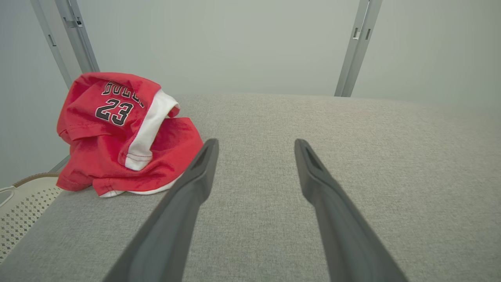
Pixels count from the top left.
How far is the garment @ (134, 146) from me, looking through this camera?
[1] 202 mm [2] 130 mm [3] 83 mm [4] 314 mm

1

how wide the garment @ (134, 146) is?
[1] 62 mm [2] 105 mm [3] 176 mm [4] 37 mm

3

